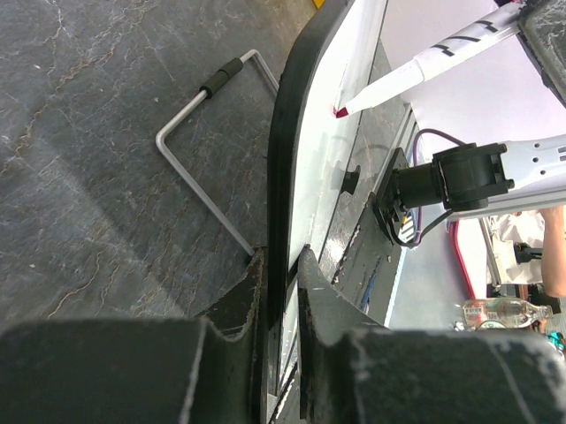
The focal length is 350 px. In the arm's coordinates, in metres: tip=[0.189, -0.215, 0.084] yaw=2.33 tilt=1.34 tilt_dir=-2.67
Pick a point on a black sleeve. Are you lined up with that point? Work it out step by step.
Black sleeve: pixel (221, 78)
Where the gripper would land if lowered straight down: (170, 277)
Offset right in the picture ≈ 0.019 m
Offset up in the picture ≈ 0.148 m
Picture right, in the arm's axes = (cos(yaw), sin(yaw)) = (cos(2.33), sin(2.33)) = (-0.688, 0.725)
Picture up, in the arm's axes = (-sin(yaw), cos(yaw)) = (-0.725, -0.688)
Move = offset right × picture right + offset up × picture up = 0.019 × (-0.688, 0.725) + 0.148 × (-0.725, -0.688) = (-0.120, -0.088) m
New position = tip + move = (0.189, -0.215) + (-0.120, -0.088) = (0.069, -0.303) m
Distance to move = √((-0.120)² + (-0.088)²) = 0.149 m
Lined up (within 0.02 m)? 0.149 ≥ 0.02, so no
